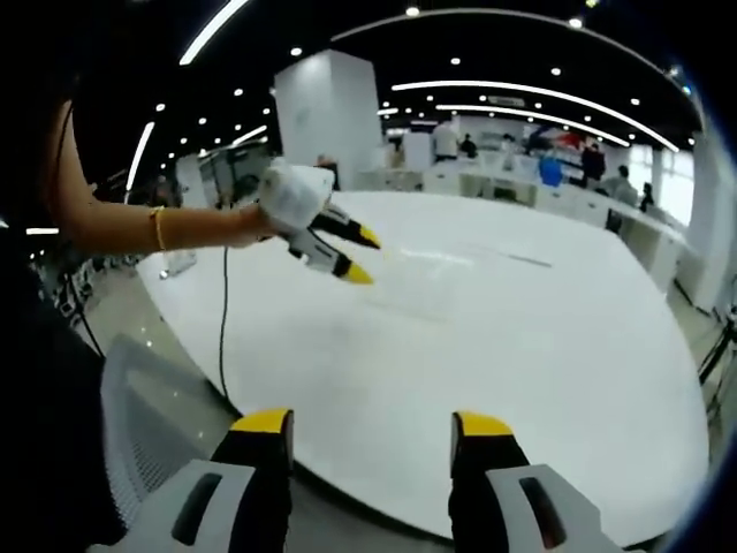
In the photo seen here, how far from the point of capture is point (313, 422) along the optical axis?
0.808 ft

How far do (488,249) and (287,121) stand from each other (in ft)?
10.328

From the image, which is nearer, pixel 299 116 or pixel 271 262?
pixel 271 262

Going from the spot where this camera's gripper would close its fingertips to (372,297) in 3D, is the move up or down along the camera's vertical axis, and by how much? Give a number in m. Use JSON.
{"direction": "up", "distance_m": 0.050}

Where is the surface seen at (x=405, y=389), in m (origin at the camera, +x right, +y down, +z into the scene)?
(0.044, 0.114, 0.274)

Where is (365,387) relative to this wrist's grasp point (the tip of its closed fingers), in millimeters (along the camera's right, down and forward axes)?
(-16, 58, 155)

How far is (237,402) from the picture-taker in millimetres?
267

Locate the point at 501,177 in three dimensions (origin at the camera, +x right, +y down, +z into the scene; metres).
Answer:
(1.284, -1.135, 1.926)

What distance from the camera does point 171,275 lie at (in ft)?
2.193

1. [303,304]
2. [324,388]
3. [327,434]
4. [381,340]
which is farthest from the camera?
[303,304]

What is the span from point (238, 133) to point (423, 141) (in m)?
4.210

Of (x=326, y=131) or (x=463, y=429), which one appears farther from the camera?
(x=326, y=131)

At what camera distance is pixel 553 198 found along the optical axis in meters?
1.720

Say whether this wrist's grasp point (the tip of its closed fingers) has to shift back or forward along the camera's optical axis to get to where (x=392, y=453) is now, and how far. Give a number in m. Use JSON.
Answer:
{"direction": "forward", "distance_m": 0.081}

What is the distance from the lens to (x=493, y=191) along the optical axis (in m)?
3.798

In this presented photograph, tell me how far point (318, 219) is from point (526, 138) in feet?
20.374

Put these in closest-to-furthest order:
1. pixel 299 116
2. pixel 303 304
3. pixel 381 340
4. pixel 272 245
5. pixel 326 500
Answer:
pixel 326 500 → pixel 381 340 → pixel 303 304 → pixel 272 245 → pixel 299 116

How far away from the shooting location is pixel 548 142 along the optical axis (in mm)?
3581

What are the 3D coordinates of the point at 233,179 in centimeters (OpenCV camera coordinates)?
(-308.1, -261.8, 445.8)

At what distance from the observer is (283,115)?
2418mm

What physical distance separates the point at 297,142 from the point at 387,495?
332.3 centimetres

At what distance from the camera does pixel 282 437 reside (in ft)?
0.259

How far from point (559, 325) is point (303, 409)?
411 millimetres

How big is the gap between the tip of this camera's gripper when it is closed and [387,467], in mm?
134

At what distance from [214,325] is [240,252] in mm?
399

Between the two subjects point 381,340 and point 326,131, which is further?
point 326,131

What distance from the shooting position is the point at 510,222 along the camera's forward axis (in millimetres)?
740
